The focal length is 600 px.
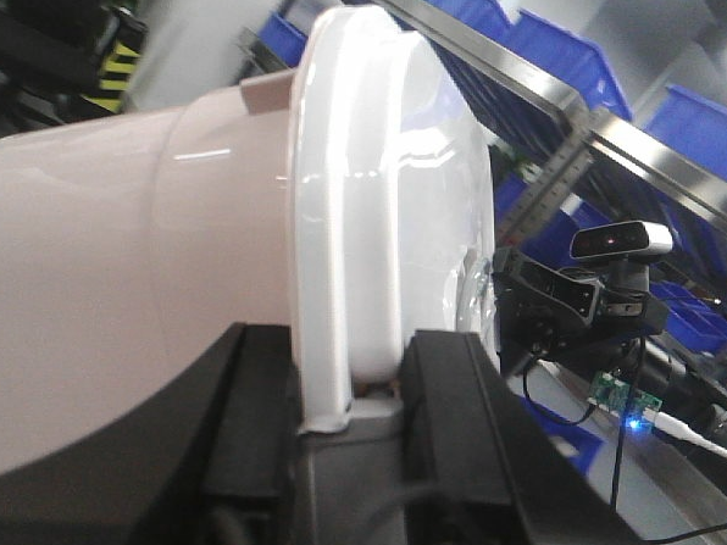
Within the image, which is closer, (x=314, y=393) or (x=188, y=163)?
(x=314, y=393)

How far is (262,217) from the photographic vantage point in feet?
0.401

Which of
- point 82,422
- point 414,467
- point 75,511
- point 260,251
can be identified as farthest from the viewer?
point 82,422

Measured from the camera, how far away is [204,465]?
8.0 centimetres

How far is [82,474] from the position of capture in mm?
68

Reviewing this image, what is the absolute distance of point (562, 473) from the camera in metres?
0.080

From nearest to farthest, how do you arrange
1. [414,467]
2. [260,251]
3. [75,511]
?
[75,511] → [414,467] → [260,251]

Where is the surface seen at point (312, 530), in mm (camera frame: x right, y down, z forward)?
(-8, 39, 93)

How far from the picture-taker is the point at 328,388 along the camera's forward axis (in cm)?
10.0

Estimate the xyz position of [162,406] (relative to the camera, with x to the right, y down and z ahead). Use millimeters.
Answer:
(-28, 19, 84)

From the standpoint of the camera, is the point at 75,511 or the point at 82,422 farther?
the point at 82,422

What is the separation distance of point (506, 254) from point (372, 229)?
35.5 centimetres

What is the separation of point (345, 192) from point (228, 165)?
4.0 cm

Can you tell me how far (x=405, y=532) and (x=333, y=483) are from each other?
0.044ft

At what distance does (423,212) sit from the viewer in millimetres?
137

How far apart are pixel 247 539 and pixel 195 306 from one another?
64 mm

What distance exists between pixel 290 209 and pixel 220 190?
0.034 m

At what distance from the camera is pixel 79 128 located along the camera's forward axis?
0.183m

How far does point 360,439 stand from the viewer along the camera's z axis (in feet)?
0.325

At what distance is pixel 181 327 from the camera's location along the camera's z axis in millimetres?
132

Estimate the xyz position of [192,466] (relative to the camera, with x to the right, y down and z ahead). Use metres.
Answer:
(-0.021, 0.024, 0.075)

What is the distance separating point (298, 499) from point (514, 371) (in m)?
0.430

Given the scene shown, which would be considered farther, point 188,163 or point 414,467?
point 188,163
